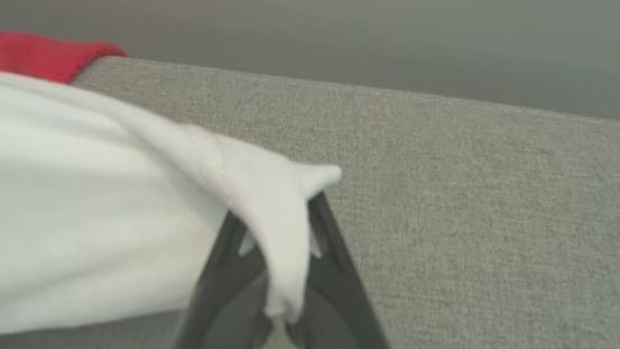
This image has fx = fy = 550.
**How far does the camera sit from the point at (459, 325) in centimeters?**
18.6 cm.

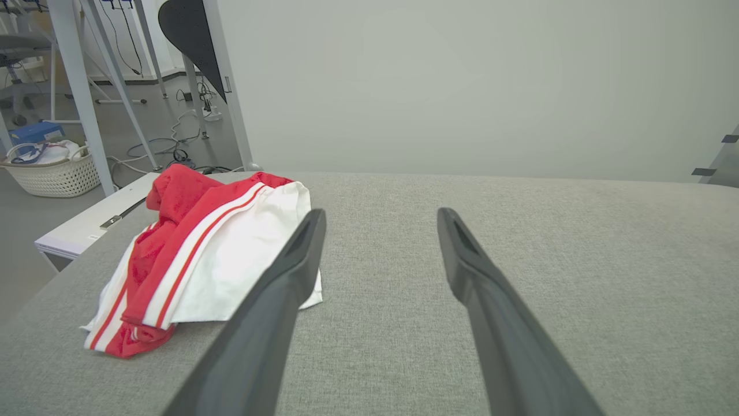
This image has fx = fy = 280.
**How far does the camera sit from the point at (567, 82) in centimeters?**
56.4 cm.

